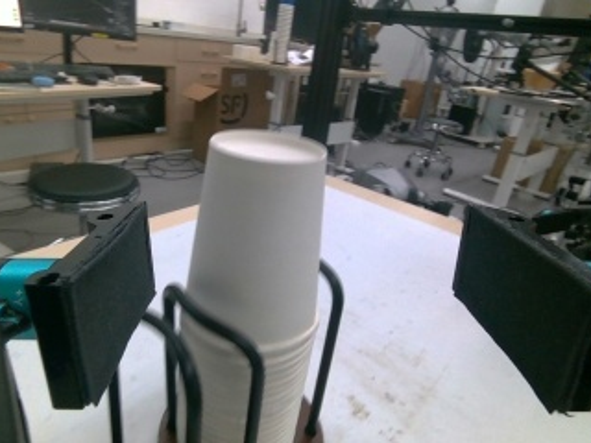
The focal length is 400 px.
Which is the far one, the point at [200, 80] or the point at [268, 242]?
the point at [200, 80]
From the camera's point of view, which is nearer: the point at [584, 21] or the point at [85, 91]?
the point at [584, 21]
the point at [200, 96] further from lens than the point at [233, 178]
Reply YES or NO.
YES
the depth at the point at [538, 95] in m?
1.50 meters
